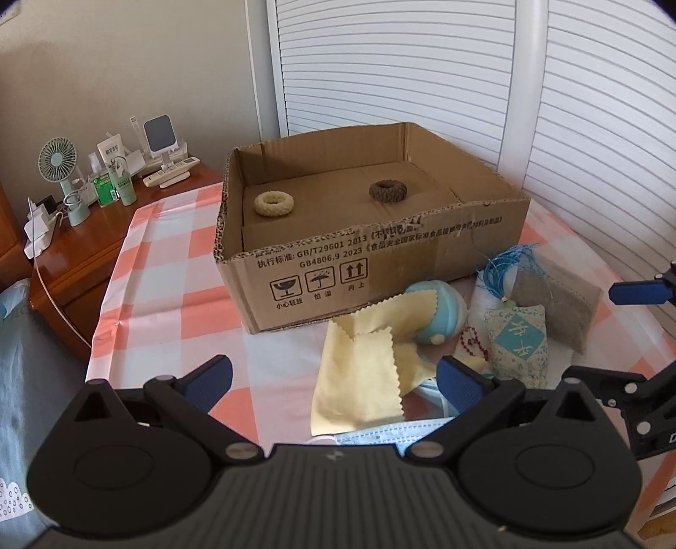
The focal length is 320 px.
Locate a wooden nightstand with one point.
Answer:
(85,237)

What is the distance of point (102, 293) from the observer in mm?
480

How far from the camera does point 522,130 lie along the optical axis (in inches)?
14.87

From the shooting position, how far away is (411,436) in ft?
0.47

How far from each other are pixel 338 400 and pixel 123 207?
0.63m

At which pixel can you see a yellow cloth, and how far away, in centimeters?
(359, 376), 17.4 centimeters

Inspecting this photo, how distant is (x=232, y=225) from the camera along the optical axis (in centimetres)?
26.0

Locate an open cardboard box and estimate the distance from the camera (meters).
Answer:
(359, 279), 0.229 meters

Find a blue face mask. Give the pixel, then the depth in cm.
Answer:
[380,435], 14.7 cm

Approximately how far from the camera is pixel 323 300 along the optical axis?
0.23 metres

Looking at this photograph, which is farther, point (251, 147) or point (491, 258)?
point (251, 147)

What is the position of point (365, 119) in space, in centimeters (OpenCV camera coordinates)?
(7.4, -39.0, 67.9)

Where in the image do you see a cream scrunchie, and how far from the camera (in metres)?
(273,204), 0.328 metres

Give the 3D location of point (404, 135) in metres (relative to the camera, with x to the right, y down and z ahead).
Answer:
(0.102, -0.214, 0.413)

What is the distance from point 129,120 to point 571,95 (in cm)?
99.4

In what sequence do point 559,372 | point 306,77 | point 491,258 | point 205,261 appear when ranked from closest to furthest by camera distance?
point 559,372
point 491,258
point 205,261
point 306,77

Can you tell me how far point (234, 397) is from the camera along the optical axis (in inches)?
8.06

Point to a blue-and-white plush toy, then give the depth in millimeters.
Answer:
(440, 313), 200 millimeters

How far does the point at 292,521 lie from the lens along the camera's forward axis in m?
0.04

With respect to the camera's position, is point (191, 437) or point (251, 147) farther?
point (251, 147)

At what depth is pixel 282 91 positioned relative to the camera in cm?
86.1

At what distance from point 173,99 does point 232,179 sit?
0.67 metres

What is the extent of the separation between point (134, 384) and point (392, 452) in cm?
23.3
